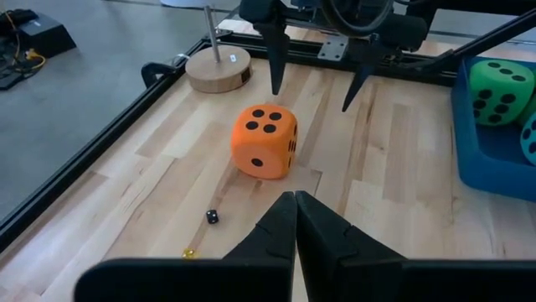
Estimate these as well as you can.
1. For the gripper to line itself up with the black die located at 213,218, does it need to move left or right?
left
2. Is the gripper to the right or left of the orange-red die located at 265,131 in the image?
right
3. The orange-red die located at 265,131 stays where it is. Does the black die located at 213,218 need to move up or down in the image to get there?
up
